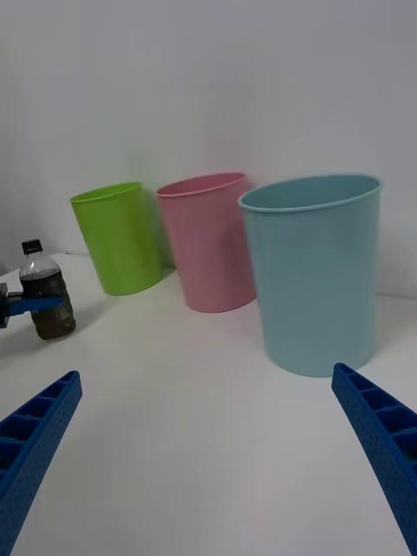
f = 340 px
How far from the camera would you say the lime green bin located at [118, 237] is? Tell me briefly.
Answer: Roughly 682 mm from the viewpoint.
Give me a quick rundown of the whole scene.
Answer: Three open-topped bins, lime green, pink and light blue, stand in a row on a white surface against a pale wall. A bottle of dark liquid is at the far left, with a blue-tipped gripper reaching it. Two blue ribbed fingers of the near gripper show at the bottom left and right edges.
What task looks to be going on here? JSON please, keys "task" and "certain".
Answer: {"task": "probably picking up the bottle and putting it in one of the bins", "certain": false}
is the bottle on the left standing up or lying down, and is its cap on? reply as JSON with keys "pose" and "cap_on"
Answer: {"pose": "standing up, slightly tilted in view", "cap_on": true}
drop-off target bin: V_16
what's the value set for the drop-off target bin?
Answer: V_16
